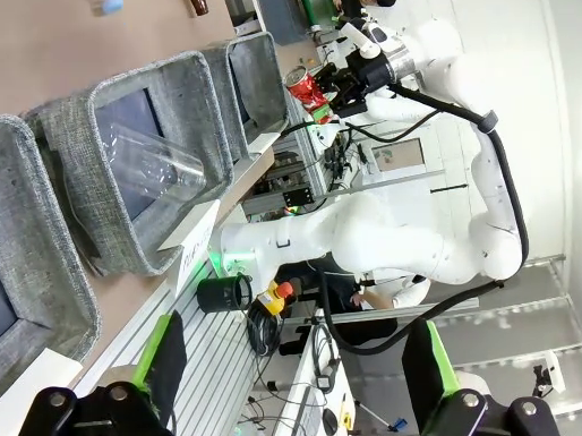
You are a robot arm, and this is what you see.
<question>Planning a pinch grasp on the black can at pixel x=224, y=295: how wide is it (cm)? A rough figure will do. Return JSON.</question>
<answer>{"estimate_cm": 8}</answer>
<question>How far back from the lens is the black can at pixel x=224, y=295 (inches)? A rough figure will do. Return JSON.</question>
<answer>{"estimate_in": 36}</answer>
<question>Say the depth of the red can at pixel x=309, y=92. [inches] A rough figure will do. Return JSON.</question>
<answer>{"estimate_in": 30}</answer>
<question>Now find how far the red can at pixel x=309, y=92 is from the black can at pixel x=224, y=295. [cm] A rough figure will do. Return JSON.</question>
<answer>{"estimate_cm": 47}</answer>
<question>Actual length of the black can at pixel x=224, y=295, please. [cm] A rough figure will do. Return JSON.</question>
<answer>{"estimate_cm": 13}</answer>
